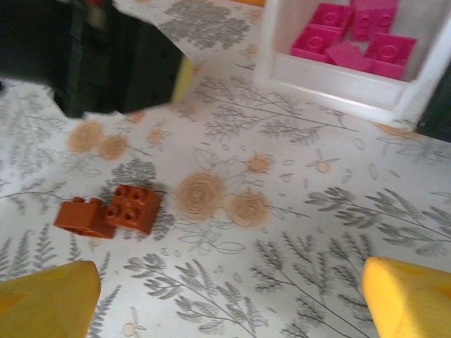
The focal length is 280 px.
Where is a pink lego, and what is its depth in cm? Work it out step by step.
Pixel: (390, 51)
Edge pixels: (367, 49), (408, 59)
Span in pixels = √((408 - 367)² + (59 - 49)²) = 42 px
Physical span ≈ 3.1 cm
Distance = focal length · physical span / span in pixels = 280 · 3.1 / 42 = 20.7 cm
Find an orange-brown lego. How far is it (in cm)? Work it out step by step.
Pixel: (134, 208)
Edge pixels: (111, 202), (156, 214)
Span in pixels = √((156 - 111)² + (214 - 202)²) = 47 px
Physical span ≈ 3.5 cm
Distance = focal length · physical span / span in pixels = 280 · 3.5 / 47 = 20.9 cm
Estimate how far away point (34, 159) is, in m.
0.28
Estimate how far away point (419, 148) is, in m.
0.20
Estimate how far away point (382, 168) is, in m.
0.20
